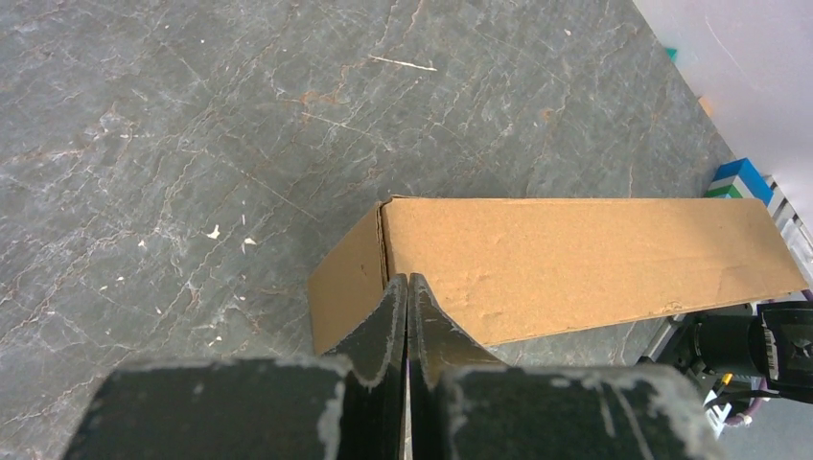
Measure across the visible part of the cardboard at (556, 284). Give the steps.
True span ≈ 6.0 cm
Opposite edges: (553, 199), (559, 332)
Span in the image = √((559 - 553)² + (332 - 199)²) = 133 px
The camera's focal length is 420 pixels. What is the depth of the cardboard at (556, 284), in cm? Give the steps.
Depth = focal length · true span / span in the image = 420 · 6.0 / 133 = 18.9 cm
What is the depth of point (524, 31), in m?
0.465
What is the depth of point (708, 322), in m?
0.453
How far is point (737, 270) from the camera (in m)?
0.228
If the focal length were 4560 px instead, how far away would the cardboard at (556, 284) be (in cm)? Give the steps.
Depth = focal length · true span / span in the image = 4560 · 6.0 / 133 = 205.7 cm
